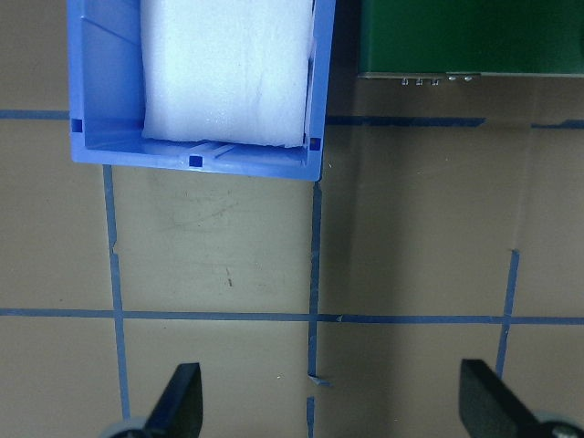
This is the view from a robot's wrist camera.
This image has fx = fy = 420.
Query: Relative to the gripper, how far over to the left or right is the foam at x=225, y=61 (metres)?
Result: 0.083 metres to the left.
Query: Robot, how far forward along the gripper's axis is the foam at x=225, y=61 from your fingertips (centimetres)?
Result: About 28.4 centimetres.
